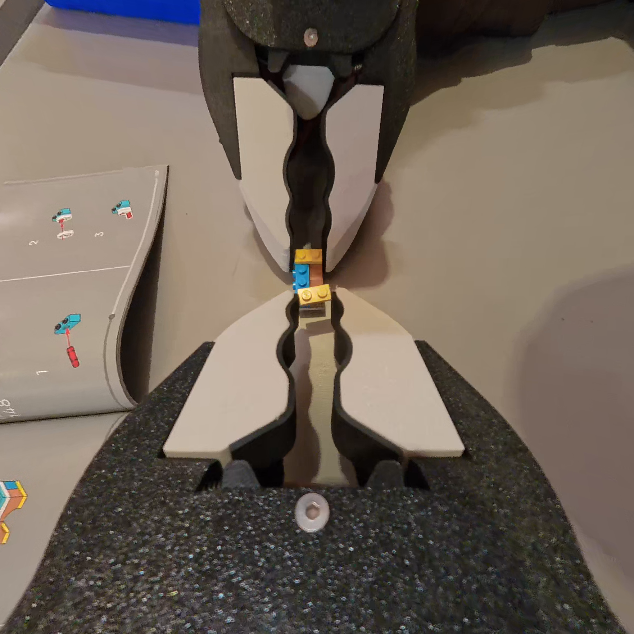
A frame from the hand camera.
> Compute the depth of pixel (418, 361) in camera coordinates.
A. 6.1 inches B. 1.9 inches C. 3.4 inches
C
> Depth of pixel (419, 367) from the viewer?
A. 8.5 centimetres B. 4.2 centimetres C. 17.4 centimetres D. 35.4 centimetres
A
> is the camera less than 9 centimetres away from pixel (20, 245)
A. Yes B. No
B
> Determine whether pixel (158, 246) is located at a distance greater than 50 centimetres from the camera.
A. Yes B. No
B
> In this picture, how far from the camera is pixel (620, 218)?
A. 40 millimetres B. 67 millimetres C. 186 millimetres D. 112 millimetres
C
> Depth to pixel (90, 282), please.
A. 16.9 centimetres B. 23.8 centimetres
A
